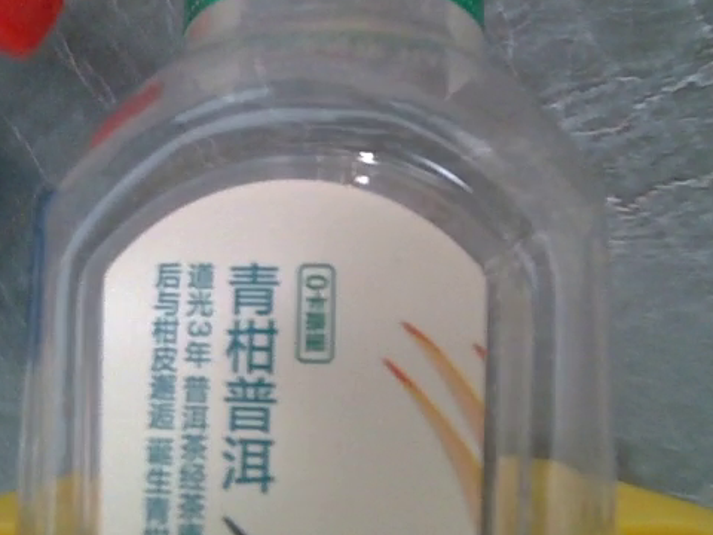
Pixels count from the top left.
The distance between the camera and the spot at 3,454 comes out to 0.110 m.
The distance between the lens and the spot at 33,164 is 0.117 m.
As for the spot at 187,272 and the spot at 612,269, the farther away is the spot at 612,269.
